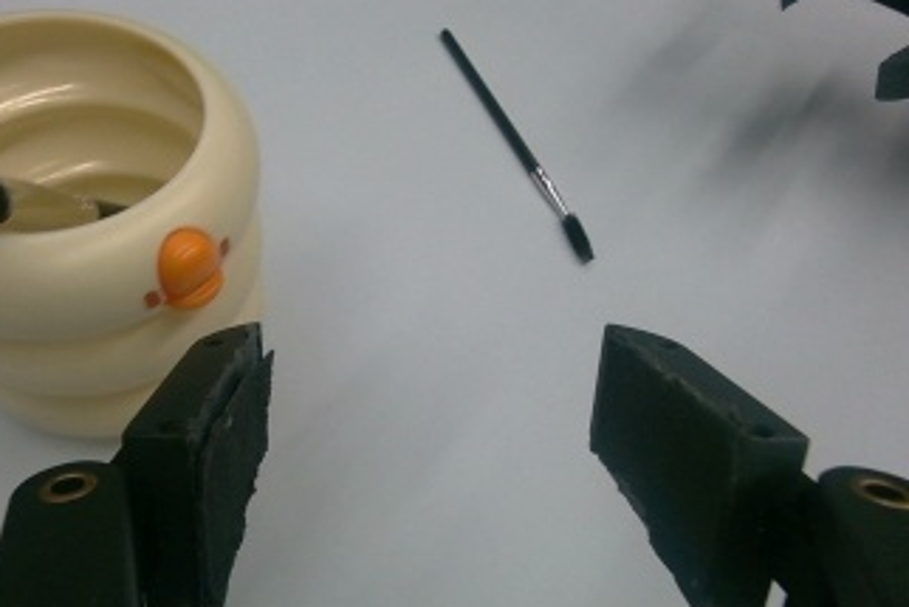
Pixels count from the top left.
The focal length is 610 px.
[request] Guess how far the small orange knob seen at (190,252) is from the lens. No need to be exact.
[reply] 142 mm
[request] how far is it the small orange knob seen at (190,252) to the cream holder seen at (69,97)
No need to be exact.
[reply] 90 mm
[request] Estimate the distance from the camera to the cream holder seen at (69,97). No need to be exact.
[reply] 190 mm
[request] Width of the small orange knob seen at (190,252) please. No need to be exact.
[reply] 15 mm
